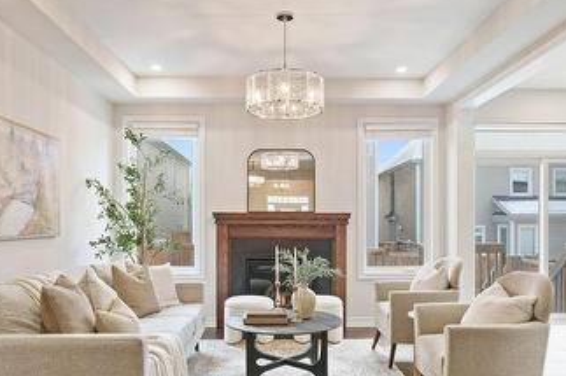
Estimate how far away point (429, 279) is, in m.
4.863
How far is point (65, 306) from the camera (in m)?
3.057
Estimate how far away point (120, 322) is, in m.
3.196
